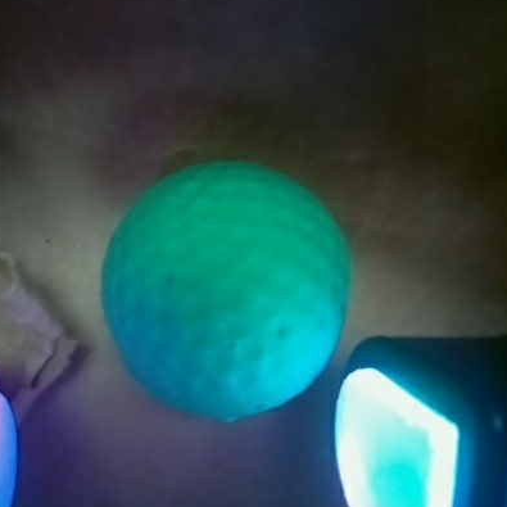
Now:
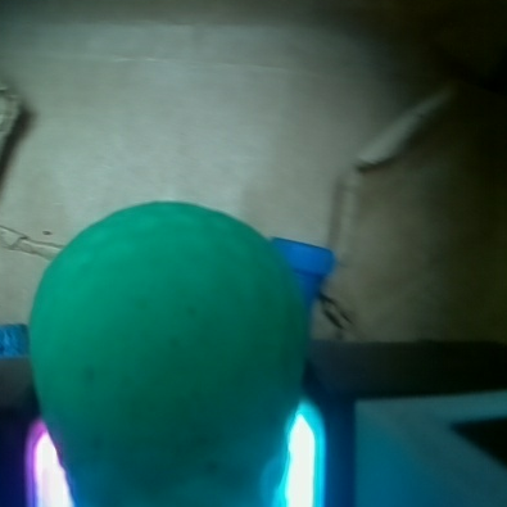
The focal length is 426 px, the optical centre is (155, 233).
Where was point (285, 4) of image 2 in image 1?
[469, 275]
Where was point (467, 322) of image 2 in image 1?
out of view
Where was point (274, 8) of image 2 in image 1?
[453, 276]
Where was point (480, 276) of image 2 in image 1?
out of view
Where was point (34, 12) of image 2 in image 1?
[120, 197]
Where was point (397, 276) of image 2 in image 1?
out of view
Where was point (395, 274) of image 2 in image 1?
out of view
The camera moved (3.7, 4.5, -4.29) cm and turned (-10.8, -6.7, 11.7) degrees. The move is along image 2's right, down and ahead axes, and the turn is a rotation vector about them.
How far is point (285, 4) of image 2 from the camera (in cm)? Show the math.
In image 1: (469, 275)
Lens distortion: too large to triangulate
Estimated depth ≈ 11.9 cm
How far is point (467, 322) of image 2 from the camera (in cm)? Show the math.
In image 1: out of view, so can't triangulate
Estimated depth ≈ 11.9 cm
